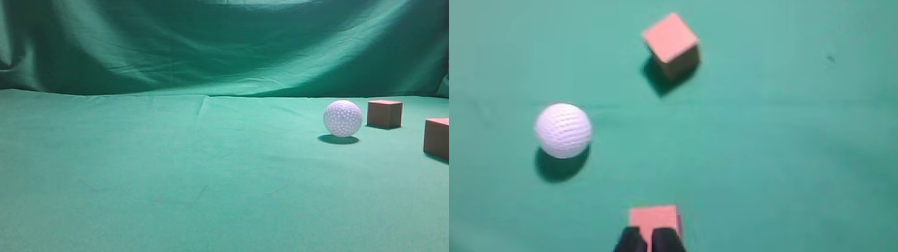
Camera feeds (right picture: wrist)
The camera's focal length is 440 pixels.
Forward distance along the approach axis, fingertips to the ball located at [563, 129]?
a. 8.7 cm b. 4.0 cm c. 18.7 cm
c
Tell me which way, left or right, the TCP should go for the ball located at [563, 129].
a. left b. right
a
